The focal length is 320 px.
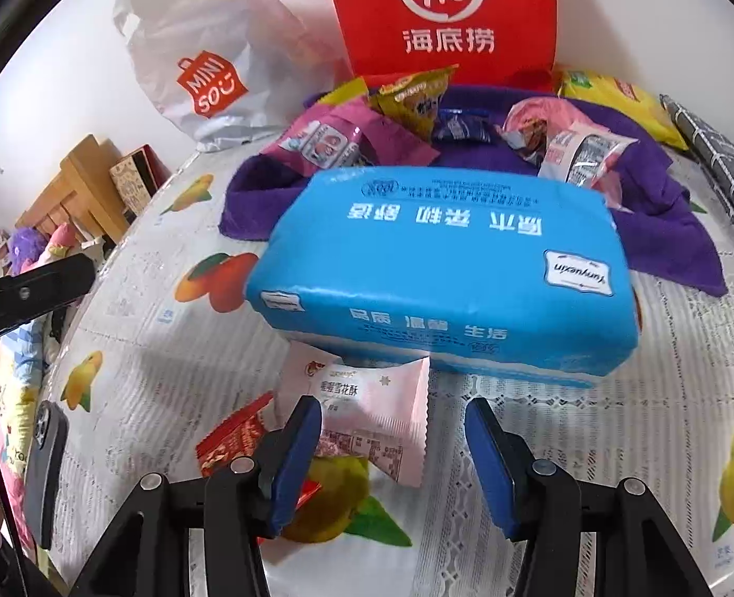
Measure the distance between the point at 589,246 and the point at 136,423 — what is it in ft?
0.871

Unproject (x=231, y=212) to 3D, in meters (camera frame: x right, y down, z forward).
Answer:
(-0.104, -0.067, 0.225)

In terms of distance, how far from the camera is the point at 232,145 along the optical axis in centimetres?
38.7

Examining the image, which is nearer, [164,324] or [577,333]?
[577,333]

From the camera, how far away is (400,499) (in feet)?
0.378

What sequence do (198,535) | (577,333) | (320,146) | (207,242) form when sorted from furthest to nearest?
(207,242) → (320,146) → (198,535) → (577,333)

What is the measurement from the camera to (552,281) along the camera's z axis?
9.5 centimetres

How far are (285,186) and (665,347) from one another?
0.300 meters

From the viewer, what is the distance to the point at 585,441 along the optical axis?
0.356 ft

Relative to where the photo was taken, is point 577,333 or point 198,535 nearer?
point 577,333

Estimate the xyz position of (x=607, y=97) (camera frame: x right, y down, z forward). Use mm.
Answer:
(260, -235, 232)

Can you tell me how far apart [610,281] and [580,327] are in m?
0.024

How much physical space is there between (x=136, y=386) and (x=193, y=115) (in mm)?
352

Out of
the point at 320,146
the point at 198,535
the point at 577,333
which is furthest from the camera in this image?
the point at 320,146

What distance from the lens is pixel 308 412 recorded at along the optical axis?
3.86 inches

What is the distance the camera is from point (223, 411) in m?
0.158

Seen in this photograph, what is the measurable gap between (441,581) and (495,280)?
0.392 feet

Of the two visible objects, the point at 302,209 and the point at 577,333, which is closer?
the point at 577,333

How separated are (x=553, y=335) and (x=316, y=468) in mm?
113

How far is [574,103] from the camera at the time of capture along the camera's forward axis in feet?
0.768

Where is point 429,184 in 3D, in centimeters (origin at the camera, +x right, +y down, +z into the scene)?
(2.7, -5.0, 13.4)

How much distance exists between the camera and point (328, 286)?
4.58 inches

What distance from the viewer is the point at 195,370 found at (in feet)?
0.584
